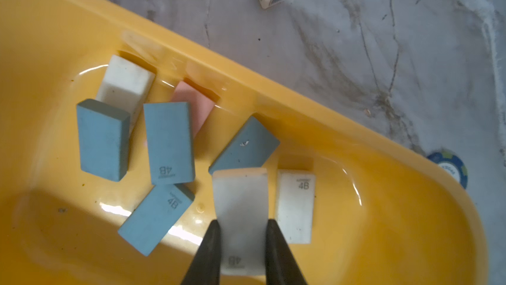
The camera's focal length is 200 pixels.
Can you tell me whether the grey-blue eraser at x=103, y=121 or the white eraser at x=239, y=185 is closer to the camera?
the white eraser

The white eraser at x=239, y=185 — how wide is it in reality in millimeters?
21 mm

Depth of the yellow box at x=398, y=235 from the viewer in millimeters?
116 mm

